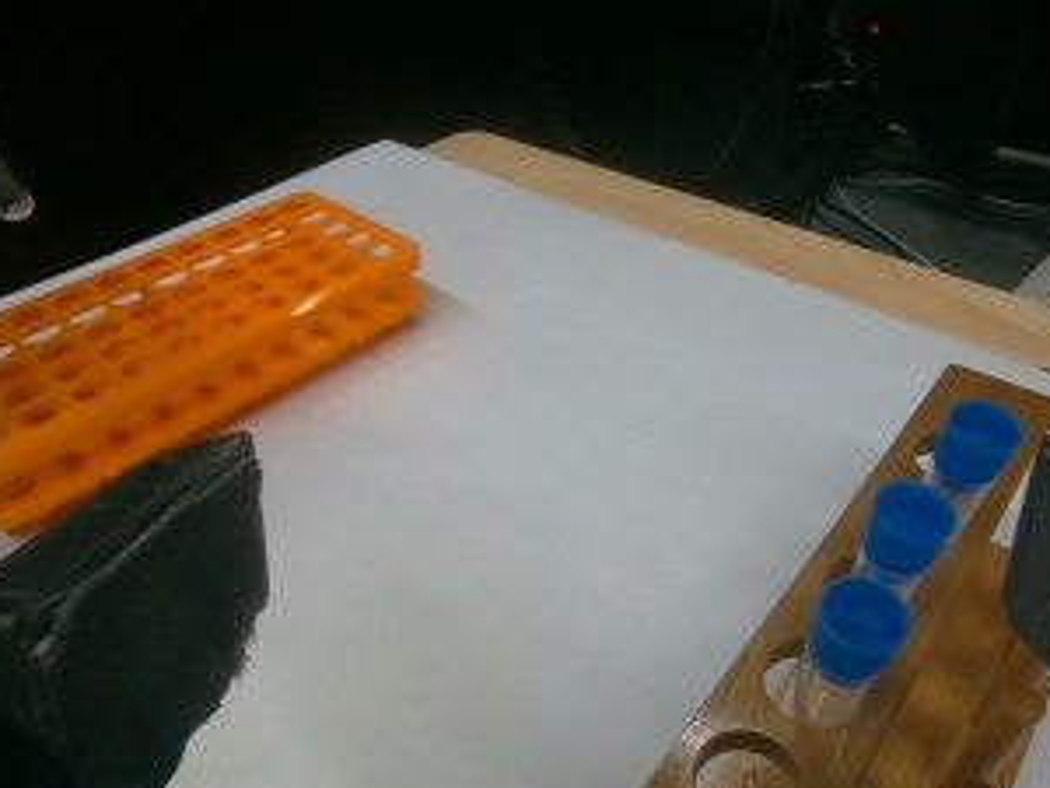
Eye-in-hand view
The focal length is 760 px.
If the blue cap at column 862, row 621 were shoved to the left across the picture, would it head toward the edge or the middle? the middle
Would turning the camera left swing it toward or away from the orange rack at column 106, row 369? toward
